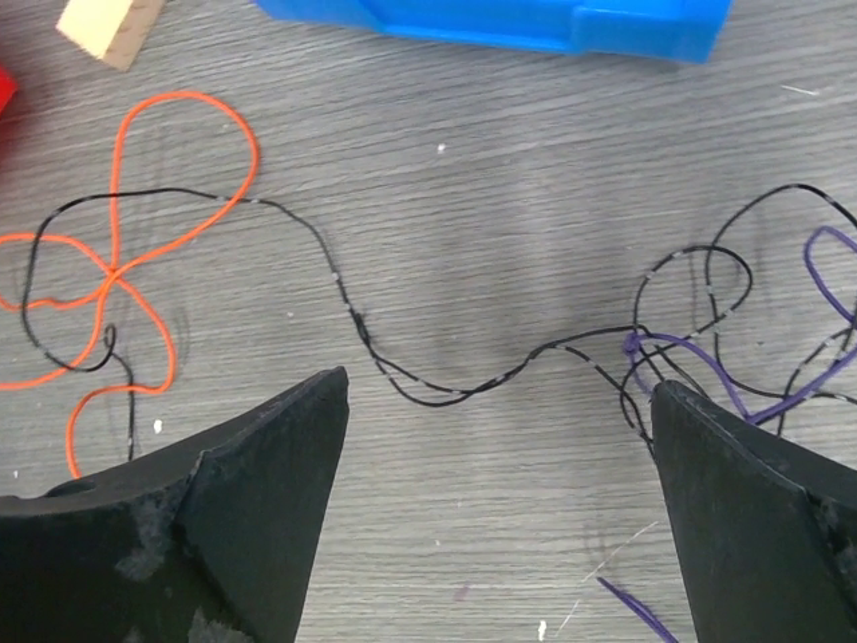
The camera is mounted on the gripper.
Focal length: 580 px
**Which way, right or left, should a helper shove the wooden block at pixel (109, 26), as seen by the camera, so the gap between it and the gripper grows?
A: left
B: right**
A

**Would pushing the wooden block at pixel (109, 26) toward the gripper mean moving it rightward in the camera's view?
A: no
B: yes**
B

